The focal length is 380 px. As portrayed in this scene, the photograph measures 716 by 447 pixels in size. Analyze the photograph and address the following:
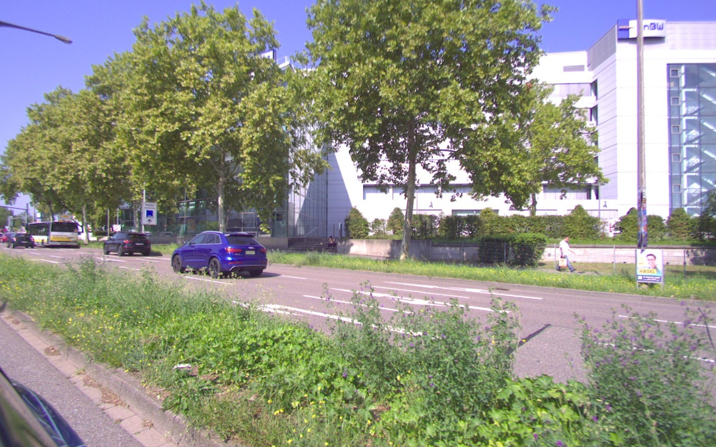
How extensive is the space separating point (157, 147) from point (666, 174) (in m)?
59.0

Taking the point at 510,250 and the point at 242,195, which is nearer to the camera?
the point at 510,250

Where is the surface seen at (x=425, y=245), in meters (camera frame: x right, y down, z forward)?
(4.60, 1.45, 26.00)

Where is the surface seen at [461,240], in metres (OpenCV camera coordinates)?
(7.34, 1.15, 27.14)

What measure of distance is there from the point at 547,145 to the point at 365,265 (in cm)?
2228

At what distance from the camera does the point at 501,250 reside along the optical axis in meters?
23.1

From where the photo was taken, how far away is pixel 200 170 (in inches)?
1006

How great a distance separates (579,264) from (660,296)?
48.5ft

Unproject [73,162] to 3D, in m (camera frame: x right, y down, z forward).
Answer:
(-24.85, -5.17, 32.85)

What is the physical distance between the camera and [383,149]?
62.4 feet

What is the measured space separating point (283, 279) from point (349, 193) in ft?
152

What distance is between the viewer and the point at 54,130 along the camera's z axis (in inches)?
1837

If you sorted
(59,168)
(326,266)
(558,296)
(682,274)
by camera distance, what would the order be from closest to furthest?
(558,296)
(682,274)
(326,266)
(59,168)

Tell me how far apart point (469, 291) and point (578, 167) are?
26423 millimetres

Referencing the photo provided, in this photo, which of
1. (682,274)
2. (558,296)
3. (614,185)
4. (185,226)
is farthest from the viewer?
(185,226)

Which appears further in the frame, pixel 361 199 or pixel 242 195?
pixel 361 199

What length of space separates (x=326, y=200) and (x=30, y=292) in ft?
173

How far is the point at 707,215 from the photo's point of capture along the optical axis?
77.5ft

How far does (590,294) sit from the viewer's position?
34.6 feet

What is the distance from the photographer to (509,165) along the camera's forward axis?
14.9 m

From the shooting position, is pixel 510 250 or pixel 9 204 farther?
pixel 9 204

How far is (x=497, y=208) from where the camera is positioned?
51665 mm

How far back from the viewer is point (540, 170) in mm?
14634
